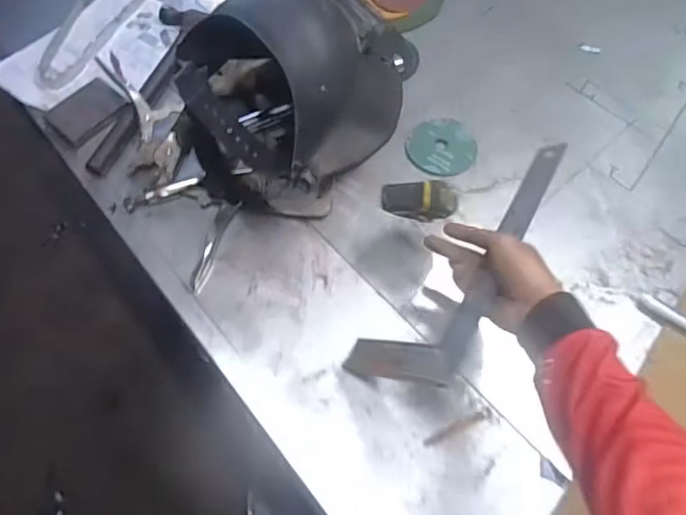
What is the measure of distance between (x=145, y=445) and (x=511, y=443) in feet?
3.349

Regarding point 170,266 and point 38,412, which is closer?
point 170,266

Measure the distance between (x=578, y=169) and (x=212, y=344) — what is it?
51.0 centimetres

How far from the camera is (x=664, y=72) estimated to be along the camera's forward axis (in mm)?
848

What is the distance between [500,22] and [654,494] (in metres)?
0.726

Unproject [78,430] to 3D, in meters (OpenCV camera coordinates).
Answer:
(-0.613, 0.392, 1.361)

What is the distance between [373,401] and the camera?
630mm

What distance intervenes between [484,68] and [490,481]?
0.556 meters

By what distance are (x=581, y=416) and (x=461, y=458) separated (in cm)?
21.0

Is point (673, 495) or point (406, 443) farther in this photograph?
point (406, 443)

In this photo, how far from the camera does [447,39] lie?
0.866 m

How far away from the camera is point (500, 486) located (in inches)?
23.67

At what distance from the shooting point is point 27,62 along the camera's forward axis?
0.816 m

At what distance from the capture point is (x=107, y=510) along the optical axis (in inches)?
52.57

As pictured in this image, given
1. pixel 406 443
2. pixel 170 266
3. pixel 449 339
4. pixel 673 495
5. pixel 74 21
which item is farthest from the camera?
pixel 74 21

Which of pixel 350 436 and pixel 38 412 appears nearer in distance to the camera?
pixel 350 436

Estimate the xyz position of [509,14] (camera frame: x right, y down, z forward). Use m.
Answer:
(0.262, -0.384, 0.889)

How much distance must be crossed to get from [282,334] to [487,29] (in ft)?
1.864

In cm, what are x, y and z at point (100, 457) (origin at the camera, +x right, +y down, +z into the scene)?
(-55.7, 44.8, 135.7)

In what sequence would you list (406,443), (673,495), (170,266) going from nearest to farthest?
(673,495)
(406,443)
(170,266)

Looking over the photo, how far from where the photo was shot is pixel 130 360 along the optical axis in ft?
4.605

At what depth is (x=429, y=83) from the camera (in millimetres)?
835

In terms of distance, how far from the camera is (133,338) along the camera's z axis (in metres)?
1.411
